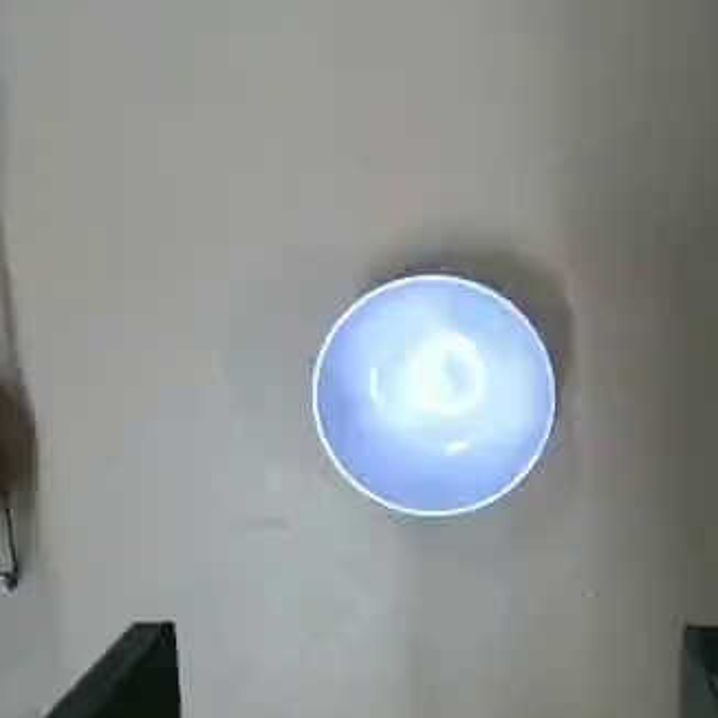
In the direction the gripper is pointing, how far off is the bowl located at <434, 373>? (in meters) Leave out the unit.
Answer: 0.367
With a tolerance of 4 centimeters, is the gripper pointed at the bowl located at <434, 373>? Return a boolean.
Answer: True
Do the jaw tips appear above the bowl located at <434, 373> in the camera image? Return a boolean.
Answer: False
